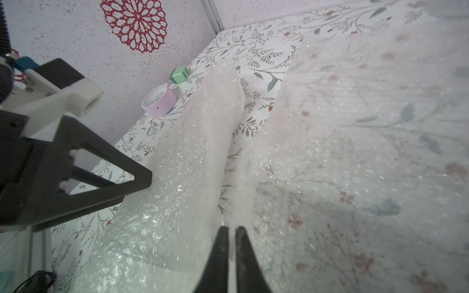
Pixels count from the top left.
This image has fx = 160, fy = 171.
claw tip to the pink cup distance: 0.382 metres
